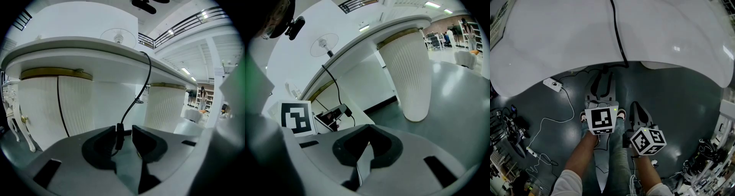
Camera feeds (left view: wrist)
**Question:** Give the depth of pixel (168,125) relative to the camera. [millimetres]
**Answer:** 308

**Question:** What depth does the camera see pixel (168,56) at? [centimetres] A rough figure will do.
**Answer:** 199

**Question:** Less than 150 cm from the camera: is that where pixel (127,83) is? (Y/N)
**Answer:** Y

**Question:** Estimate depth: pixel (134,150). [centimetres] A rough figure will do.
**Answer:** 53

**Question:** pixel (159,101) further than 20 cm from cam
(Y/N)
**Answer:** Y

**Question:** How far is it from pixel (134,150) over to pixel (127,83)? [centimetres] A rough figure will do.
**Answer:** 78

